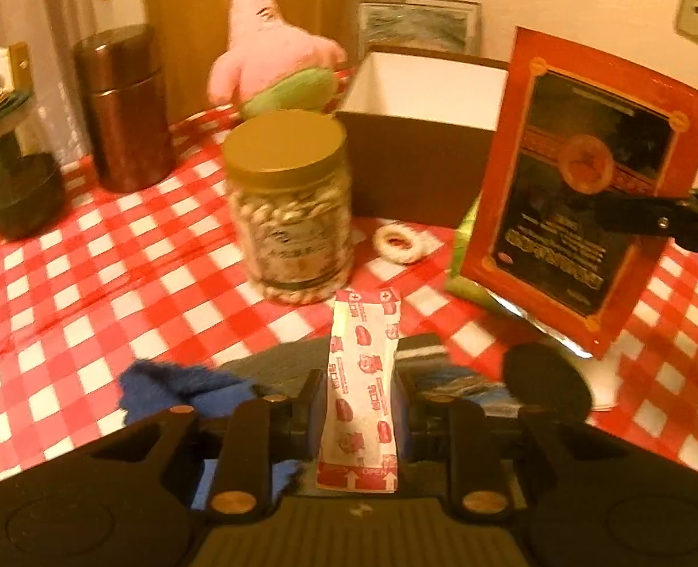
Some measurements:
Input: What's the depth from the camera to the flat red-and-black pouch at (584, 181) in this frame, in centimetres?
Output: 19.1 centimetres
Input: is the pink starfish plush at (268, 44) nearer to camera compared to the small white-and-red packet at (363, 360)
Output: no
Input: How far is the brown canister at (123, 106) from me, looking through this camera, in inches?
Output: 16.1 inches
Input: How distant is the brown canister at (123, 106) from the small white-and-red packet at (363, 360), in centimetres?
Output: 42.5 centimetres
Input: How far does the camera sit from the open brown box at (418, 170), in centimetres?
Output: 39.4 centimetres
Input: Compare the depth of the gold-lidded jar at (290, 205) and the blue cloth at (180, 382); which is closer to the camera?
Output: the blue cloth
